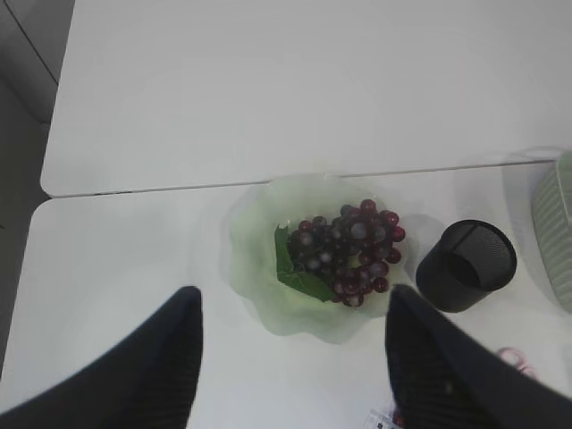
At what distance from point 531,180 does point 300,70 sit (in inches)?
15.55

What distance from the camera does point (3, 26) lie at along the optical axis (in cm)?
106.7

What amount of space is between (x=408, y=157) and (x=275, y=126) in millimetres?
209

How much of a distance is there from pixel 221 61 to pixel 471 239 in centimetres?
49.0

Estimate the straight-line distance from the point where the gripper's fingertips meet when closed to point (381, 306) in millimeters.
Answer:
413

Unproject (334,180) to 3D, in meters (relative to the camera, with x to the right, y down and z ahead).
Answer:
(0.063, -0.026, 0.581)

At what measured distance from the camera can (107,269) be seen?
0.578 meters

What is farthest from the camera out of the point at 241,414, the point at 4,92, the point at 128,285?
the point at 4,92

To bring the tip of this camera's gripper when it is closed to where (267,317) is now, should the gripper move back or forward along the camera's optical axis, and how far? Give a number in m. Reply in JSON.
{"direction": "forward", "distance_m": 0.385}

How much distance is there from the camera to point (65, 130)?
0.683m

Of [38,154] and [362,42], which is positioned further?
[38,154]

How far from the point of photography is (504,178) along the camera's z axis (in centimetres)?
64.6

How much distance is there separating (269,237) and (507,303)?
31.4 cm

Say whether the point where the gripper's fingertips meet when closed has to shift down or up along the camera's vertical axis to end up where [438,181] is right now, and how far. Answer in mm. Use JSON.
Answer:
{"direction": "up", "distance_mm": 58}

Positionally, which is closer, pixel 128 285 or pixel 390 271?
pixel 390 271

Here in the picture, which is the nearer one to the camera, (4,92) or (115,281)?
(115,281)

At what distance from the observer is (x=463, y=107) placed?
27.83 inches

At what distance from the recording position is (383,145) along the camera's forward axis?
2.207 feet

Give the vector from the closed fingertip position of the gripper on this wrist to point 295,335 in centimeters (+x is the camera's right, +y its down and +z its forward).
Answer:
(0.8, 13.5, 41.9)

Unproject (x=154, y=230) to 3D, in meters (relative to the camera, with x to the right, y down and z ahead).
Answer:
(-0.182, 0.042, 0.604)

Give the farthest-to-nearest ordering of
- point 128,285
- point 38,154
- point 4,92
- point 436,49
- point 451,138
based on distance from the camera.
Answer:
point 38,154 > point 4,92 > point 436,49 > point 451,138 > point 128,285

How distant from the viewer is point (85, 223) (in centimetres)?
60.9

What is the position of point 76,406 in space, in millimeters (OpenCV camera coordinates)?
(-32, 31, 67)

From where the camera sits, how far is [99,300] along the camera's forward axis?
559 millimetres

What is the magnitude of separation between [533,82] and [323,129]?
14.23 inches

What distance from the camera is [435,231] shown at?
1.992 feet

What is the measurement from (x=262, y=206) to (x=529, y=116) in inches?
17.92
